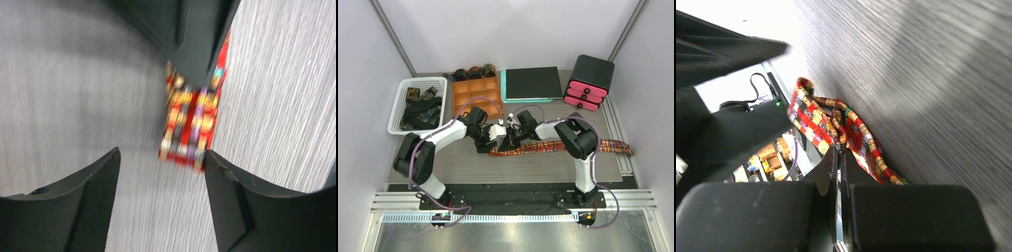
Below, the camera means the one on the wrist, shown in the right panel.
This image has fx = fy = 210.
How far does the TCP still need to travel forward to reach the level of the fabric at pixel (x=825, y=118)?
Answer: roughly 1.3 centimetres
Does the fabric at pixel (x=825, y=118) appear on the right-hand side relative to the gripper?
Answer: no
